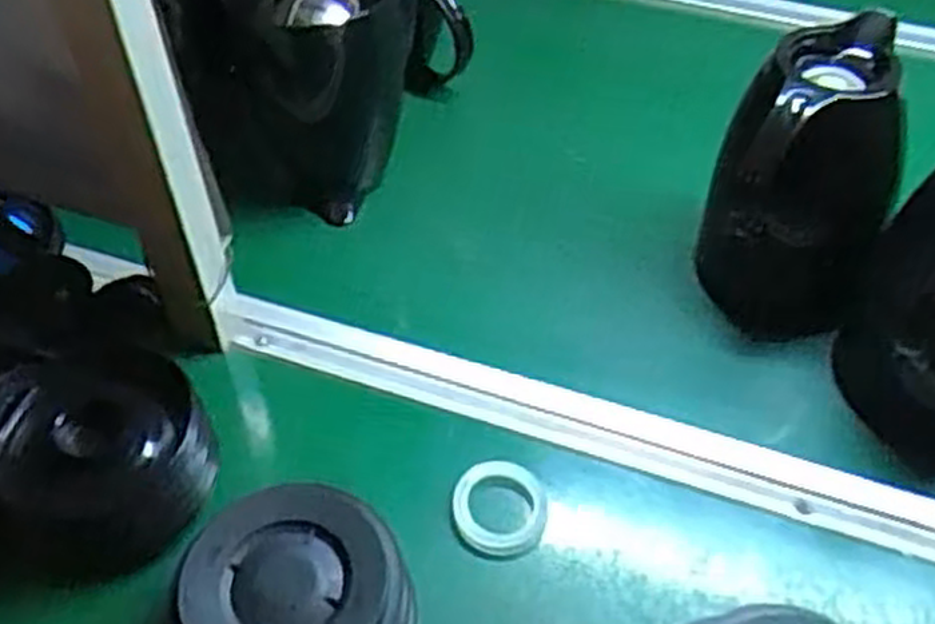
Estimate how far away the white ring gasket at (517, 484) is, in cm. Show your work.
Edge pixels: (499, 460), (499, 559)
Actual size ≈ 6.1 cm
Size in pixels = 559 − 460 = 99 px
Focal length ≈ 1010 px
Distance from the camera = focal length × actual size / size in pixels = 1010 × 6.1 / 99 = 62.2 cm
